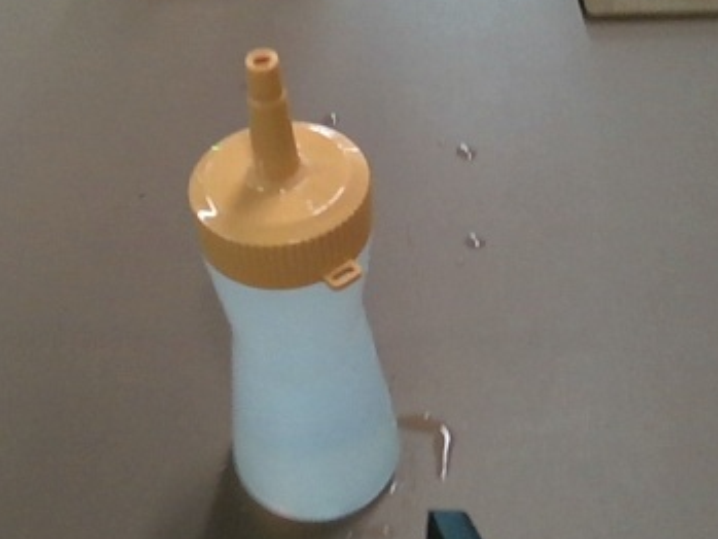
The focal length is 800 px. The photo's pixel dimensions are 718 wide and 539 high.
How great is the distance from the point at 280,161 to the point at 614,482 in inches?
8.16

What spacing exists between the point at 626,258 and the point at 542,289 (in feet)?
0.155

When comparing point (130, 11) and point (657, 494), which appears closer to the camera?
point (657, 494)

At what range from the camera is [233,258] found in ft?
0.737

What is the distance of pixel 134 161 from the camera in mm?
476

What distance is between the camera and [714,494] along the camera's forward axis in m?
0.335

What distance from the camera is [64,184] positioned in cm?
46.4

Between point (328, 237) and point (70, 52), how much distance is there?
421mm

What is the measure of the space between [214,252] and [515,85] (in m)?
0.332

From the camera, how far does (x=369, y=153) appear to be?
0.473 metres

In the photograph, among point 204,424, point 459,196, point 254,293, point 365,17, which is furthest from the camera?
point 365,17

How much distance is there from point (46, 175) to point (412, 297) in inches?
9.43

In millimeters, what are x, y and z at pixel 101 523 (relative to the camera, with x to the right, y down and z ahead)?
(-108, 107, 328)

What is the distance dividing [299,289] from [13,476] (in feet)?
0.642

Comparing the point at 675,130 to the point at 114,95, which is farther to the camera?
the point at 114,95

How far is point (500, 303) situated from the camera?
39.8 cm

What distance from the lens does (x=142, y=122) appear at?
19.69 inches

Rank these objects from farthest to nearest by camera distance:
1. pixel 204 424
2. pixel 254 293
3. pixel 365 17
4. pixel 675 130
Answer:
pixel 365 17 → pixel 675 130 → pixel 204 424 → pixel 254 293

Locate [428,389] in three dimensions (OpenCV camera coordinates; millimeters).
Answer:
(30, 54, 368)

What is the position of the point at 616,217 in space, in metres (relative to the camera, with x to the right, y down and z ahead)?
(0.132, -0.028, 0.434)

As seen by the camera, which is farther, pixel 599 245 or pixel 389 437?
pixel 599 245

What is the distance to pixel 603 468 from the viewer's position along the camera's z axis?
13.50 inches

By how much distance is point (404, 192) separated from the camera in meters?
0.451
